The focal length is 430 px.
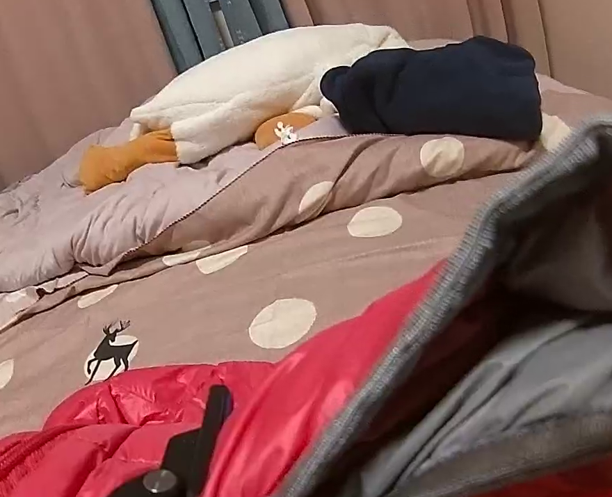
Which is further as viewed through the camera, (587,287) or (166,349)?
(166,349)

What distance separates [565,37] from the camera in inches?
43.02

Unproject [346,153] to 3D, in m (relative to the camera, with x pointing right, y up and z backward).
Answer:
(0.054, 0.124, -0.550)

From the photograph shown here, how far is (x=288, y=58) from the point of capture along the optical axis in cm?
69.7

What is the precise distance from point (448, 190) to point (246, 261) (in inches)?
10.95

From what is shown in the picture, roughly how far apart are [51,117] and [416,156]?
1302 mm

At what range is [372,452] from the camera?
6.1 cm

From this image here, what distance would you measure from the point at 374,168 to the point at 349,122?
0.103 m

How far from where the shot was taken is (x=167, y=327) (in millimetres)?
439

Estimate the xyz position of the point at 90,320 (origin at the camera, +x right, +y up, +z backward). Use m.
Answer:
(-0.272, -0.088, -0.488)

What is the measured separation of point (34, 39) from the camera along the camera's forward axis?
44.01 inches

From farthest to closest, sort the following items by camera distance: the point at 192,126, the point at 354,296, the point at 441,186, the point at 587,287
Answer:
the point at 192,126 > the point at 441,186 > the point at 354,296 > the point at 587,287

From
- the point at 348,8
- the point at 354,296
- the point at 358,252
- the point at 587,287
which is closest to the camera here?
the point at 587,287

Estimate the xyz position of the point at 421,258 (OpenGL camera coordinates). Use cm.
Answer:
(11.9, -0.9, -43.0)

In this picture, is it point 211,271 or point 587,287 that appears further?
point 211,271

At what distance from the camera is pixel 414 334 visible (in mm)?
56

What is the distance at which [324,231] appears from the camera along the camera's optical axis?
0.527m

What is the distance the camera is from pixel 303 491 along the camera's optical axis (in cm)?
5.6

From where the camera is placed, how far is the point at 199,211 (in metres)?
0.540

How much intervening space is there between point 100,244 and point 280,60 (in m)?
0.429

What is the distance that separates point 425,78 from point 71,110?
1.225m

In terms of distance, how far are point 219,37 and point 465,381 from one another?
136.3cm

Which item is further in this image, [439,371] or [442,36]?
[442,36]
